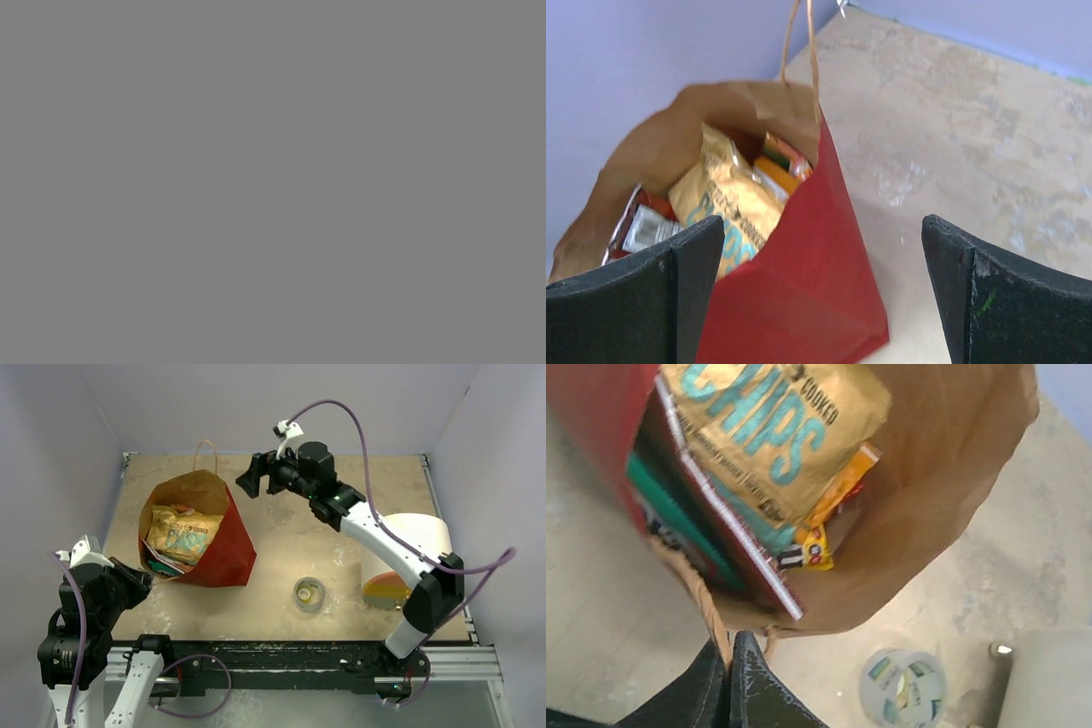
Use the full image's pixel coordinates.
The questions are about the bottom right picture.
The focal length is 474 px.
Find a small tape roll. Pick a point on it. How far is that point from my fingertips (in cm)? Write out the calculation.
Where the fingertips would meet: at (733, 638), depth ≈ 14.8 cm
Small tape roll: at (906, 688), depth ≈ 56.7 cm
Forward = object depth − fingertip depth = 56.7 − 14.8 = 41.9 cm
Right of the fingertips ≈ 18.6 cm
Down from the fingertips ≈ 13.2 cm
Total distance = √(forward² + right² + down²) = √(41.9² + 18.6² + 13.2²) = 47.7 cm
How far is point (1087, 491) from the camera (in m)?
0.869
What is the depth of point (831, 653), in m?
0.525
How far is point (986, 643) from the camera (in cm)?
67.5
